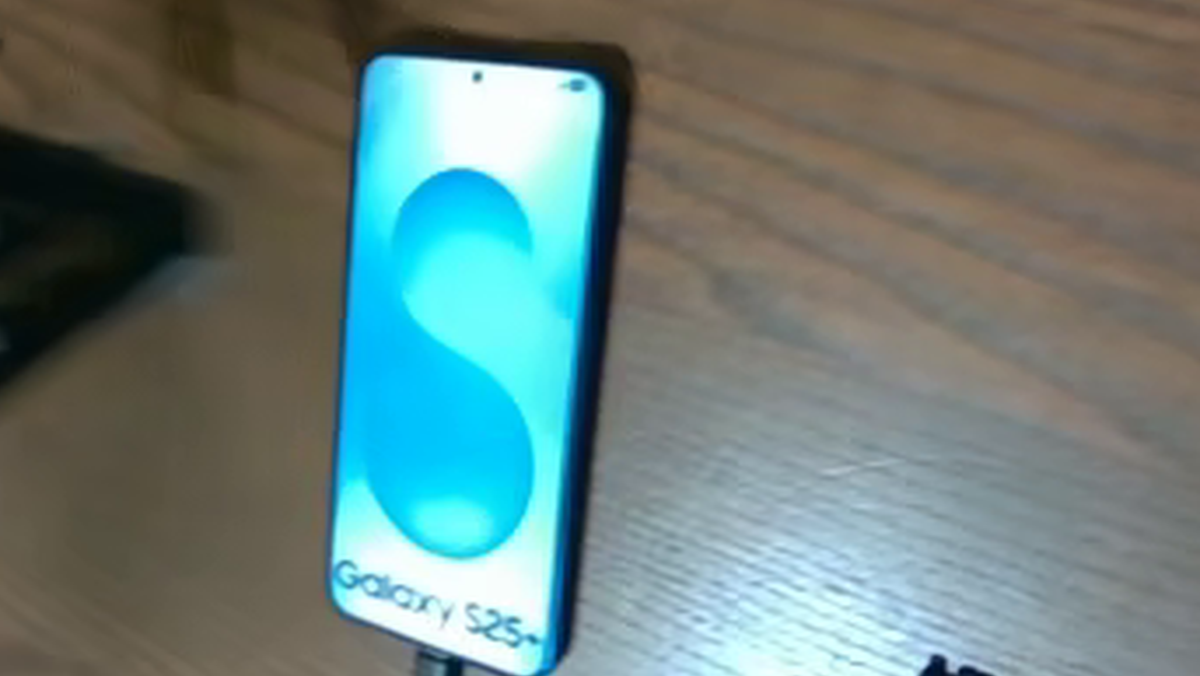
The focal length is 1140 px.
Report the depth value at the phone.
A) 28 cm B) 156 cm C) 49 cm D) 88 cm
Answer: A
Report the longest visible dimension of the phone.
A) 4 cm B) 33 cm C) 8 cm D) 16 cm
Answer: D
